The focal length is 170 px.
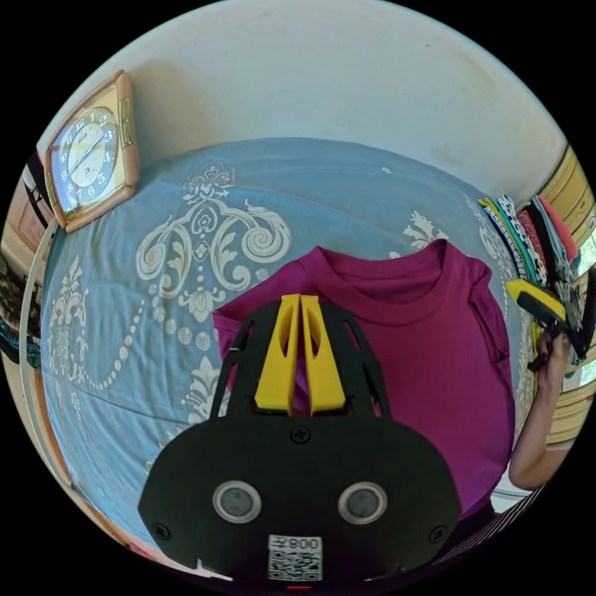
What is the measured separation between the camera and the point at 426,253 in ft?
0.845

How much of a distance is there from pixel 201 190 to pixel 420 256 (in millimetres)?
431

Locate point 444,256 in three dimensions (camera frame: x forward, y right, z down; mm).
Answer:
(250, 265, -82)

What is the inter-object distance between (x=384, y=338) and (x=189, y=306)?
0.268 m

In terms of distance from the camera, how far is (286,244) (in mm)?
246

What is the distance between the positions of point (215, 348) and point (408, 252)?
0.336 meters

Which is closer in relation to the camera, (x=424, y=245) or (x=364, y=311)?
(x=364, y=311)

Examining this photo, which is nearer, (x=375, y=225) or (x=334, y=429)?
(x=334, y=429)

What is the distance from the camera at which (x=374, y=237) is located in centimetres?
26.6

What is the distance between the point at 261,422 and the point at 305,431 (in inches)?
0.60

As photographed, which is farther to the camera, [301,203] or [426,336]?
[301,203]

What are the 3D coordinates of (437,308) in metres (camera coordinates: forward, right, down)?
(0.233, 0.225, 0.012)

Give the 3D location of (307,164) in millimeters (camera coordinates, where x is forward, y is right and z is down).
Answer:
(313, 14, -298)

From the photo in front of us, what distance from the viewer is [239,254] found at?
235mm

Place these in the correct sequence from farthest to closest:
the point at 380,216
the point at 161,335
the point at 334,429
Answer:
the point at 380,216 > the point at 161,335 > the point at 334,429

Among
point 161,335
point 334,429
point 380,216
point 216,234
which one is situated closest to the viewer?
point 334,429

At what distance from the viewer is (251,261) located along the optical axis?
23.4 cm

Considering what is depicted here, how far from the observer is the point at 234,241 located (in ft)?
0.793

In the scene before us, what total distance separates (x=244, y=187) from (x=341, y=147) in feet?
1.016

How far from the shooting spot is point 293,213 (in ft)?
0.869

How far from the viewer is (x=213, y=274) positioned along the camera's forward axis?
0.223 m

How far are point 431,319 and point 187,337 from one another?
1.174 feet

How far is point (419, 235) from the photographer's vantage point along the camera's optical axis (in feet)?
0.930
